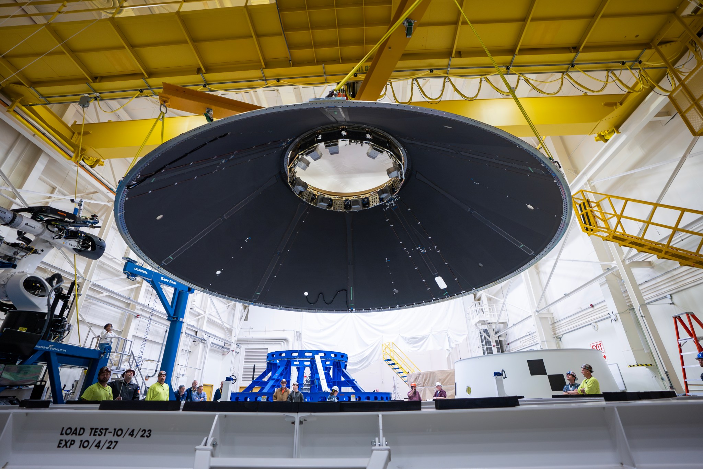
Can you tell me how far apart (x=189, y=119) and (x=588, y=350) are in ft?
35.6

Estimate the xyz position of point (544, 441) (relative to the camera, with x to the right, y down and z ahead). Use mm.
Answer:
(1112, 1192, 2037)

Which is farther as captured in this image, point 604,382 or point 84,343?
point 84,343

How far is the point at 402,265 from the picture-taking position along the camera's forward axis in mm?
2900

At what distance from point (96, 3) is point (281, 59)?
3.53 metres

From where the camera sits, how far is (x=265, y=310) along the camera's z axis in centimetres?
2441

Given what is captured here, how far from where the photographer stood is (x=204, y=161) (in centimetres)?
214

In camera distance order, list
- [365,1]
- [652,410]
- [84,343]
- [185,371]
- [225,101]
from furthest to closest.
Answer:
1. [185,371]
2. [84,343]
3. [365,1]
4. [225,101]
5. [652,410]

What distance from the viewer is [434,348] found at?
68.8ft

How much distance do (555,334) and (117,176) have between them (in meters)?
20.4

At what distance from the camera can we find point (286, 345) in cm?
2345

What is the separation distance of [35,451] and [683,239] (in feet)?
43.6

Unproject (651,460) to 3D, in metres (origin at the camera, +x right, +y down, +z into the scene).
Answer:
(1.62, 1.22, 1.91)

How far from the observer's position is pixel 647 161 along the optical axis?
1094 cm

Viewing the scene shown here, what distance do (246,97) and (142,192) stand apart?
1280 centimetres

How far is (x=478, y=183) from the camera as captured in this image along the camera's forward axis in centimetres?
245

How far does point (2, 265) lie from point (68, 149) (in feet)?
14.3

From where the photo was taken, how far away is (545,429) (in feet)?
6.73

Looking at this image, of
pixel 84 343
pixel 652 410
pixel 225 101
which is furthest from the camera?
pixel 84 343

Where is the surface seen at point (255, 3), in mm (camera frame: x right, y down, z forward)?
(-1738, -4200, 6418)

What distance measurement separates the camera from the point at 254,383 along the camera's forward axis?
9234 millimetres

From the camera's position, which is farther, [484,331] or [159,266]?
[484,331]

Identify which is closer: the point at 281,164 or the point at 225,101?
the point at 281,164
